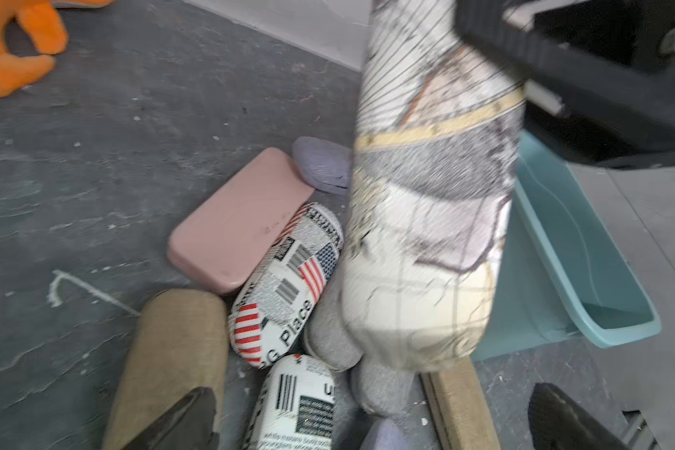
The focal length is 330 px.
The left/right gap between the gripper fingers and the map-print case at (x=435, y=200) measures 2.1 cm right.
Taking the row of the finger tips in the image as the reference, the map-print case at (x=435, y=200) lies above it.
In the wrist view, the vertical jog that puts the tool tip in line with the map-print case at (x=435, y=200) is 4.4 cm up.
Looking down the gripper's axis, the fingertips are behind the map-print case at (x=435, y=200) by 4.2 cm.
